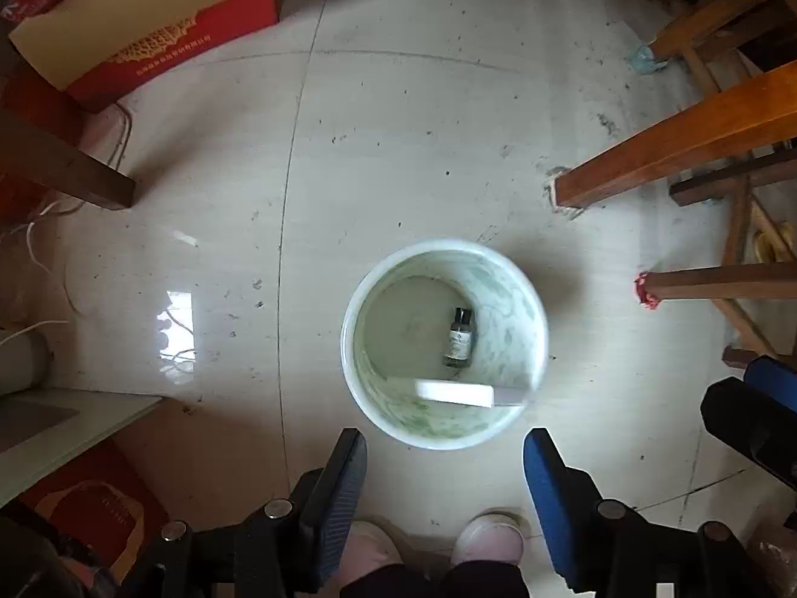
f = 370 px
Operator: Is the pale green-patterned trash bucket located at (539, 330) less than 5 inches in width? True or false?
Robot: False.
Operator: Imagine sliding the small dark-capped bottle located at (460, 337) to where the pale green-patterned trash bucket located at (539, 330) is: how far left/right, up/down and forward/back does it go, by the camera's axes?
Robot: Right 2.6 inches, up 0.2 inches and back 5.0 inches.
